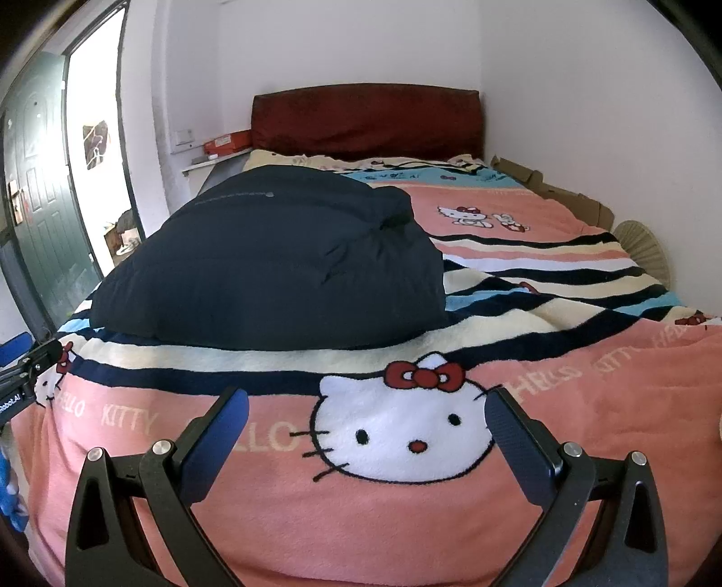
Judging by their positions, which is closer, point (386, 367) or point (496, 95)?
point (386, 367)

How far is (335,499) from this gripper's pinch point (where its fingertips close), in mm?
92

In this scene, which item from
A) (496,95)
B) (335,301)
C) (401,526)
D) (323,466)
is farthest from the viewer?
(496,95)

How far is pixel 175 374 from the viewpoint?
0.262 meters

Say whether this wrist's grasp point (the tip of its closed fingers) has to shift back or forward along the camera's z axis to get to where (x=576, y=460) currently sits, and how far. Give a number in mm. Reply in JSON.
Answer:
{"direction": "back", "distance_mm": 76}

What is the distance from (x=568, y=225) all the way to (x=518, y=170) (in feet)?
2.125

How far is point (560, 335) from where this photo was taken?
274 mm

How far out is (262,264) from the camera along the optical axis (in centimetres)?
26.1

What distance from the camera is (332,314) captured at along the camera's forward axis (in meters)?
0.267

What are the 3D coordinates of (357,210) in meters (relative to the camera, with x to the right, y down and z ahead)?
(-0.012, -0.127, 0.348)

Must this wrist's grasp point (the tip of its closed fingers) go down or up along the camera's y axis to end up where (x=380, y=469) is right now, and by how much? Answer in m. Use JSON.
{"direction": "down", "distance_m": 0.074}

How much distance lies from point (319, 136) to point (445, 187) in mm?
893

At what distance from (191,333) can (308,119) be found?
157.8 centimetres

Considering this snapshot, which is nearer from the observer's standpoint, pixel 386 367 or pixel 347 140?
pixel 386 367

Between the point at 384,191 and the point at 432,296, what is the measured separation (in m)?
0.233

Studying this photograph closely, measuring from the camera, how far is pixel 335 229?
0.986 ft

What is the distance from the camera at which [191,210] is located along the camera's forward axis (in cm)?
29.8

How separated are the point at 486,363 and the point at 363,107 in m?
1.635

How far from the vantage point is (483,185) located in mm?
1030

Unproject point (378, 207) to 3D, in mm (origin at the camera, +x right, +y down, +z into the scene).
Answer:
(18, -145, 383)

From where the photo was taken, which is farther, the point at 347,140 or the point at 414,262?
the point at 347,140

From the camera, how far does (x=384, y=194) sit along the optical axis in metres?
0.415

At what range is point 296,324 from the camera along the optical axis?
27.0 cm

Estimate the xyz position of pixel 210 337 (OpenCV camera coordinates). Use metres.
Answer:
(-0.178, 0.034, 0.284)

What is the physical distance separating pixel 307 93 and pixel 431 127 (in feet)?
2.535

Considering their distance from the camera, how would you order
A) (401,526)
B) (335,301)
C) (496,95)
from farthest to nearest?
(496,95), (335,301), (401,526)

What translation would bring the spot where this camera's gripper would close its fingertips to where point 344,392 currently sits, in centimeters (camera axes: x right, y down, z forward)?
(-2.0, 3.8, 11.2)
